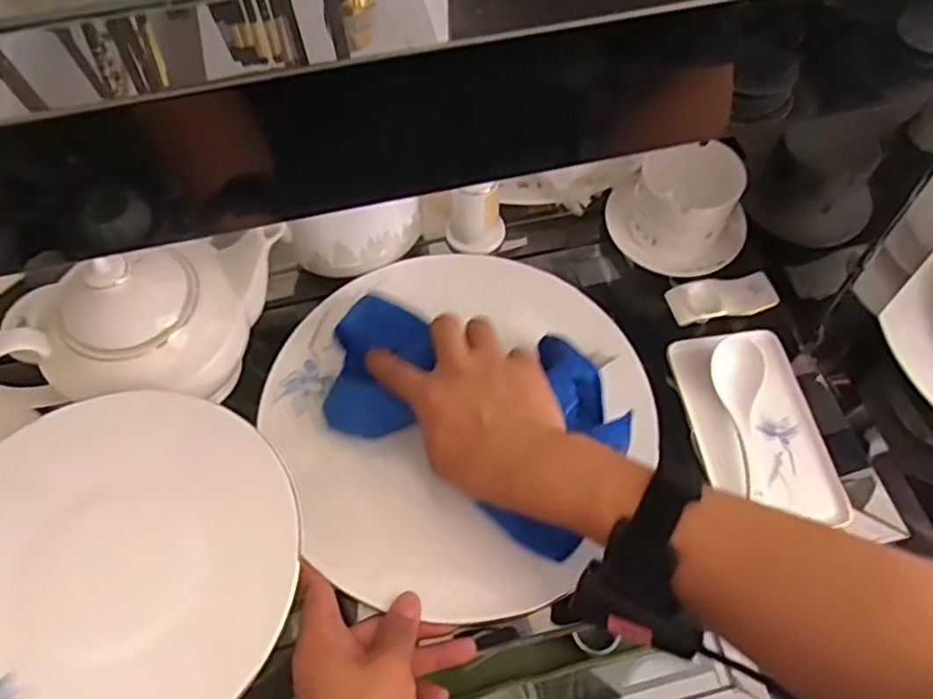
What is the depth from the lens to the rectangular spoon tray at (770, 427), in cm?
47.4
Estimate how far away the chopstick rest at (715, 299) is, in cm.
52.5
